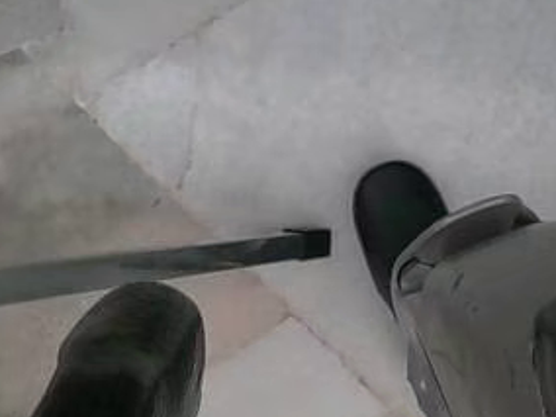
What is the true 3D distance from point x=157, y=386 to point x=314, y=410? Tell me briefly.
Answer: Somewhere around 555 millimetres.
delta depth point x=249, y=22 vs point x=157, y=386? Tell me briefly.
Answer: Roughly 518 millimetres.
I want to know how far point x=282, y=186 is from the camera. Tell me briefly.
Answer: Looks like 603 millimetres.
What depth would a depth sensor at the camera report for point x=75, y=404? Tell me briefly.
Answer: 70 millimetres, roughly.
How far is it from point x=249, y=22 over to point x=282, y=173? Tell me briefly.
Answer: Estimated: 112 millimetres.
Please compute the straight-line distance between point x=87, y=91 and point x=75, y=404. Tell me briefly.
Answer: 565 millimetres or so.
How far away does point x=282, y=173 sit from the point where this was shot? Tell me briefly.
Answer: About 602 millimetres.
What depth would a depth sensor at the camera report for point x=314, y=410? Tell me briefly.
Answer: It's 610 millimetres away.
